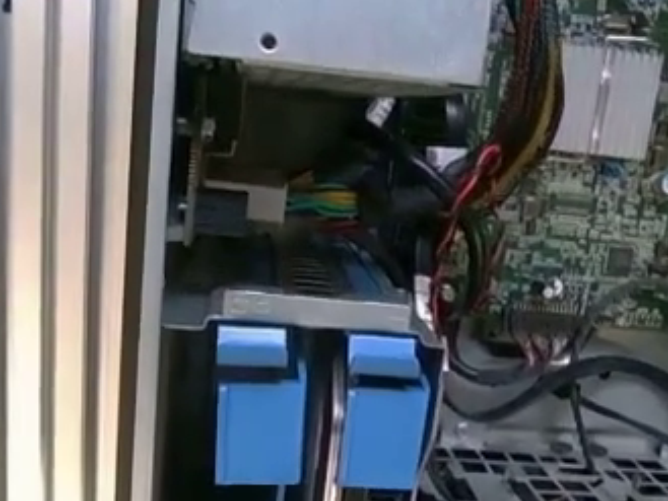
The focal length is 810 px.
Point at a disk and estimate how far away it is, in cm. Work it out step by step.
Location: (386, 408)
Edges: (384, 489), (391, 337)
Span in the image = √((391 - 384)² + (489 - 337)²) = 152 px
Real span ≈ 3.9 cm
Depth = focal length × real span / span in the image = 810 × 3.9 / 152 = 20.8 cm
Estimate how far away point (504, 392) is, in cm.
35.1
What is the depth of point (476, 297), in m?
0.328
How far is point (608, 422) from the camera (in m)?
0.367
